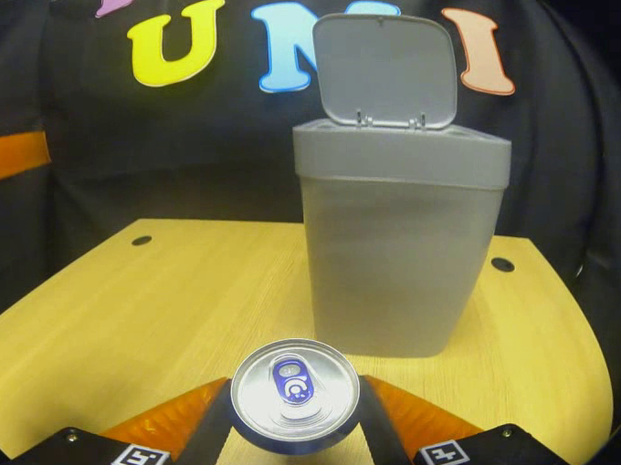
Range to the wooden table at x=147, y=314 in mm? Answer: Approximately 380 mm.
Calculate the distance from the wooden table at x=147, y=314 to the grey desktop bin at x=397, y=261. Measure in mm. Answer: About 371 mm, straight-line.
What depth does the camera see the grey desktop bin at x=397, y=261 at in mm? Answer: Somewhere near 250 mm.
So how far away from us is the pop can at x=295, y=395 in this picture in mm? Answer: Roughly 114 mm from the viewpoint.
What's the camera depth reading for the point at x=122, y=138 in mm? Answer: Around 651 mm.
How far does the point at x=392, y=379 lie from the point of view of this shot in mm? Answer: Its depth is about 272 mm.
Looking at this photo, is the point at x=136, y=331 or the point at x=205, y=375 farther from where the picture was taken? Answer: The point at x=136, y=331 is farther.
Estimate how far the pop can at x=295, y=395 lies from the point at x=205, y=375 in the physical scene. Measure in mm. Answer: Best guess: 228 mm.
